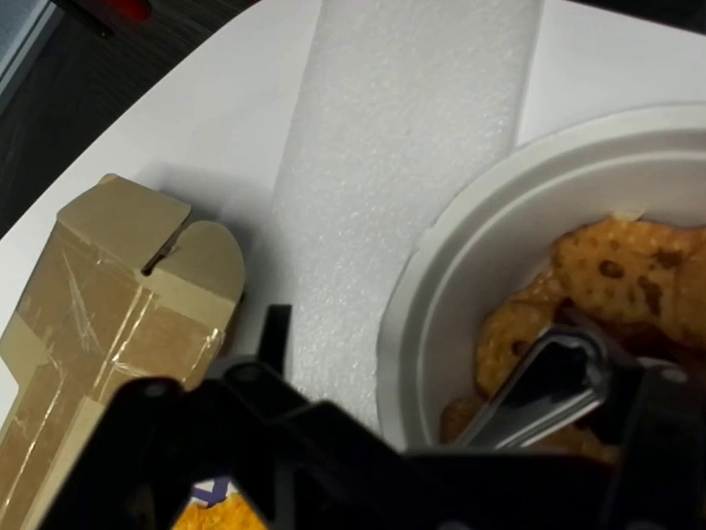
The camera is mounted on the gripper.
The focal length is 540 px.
camera-to-pixel (564,319) distance (m) ... 0.158
pixel (534,309) to pixel (66,50) dist (m) ... 2.232
farthest of pixel (696,311) and pixel (66,50) ... pixel (66,50)
camera range to pixel (7,391) (m) ... 0.266
closer to camera (pixel (66,33) vs pixel (478,214)) ... pixel (478,214)
pixel (534,309) depth (from camera) (m) ... 0.185
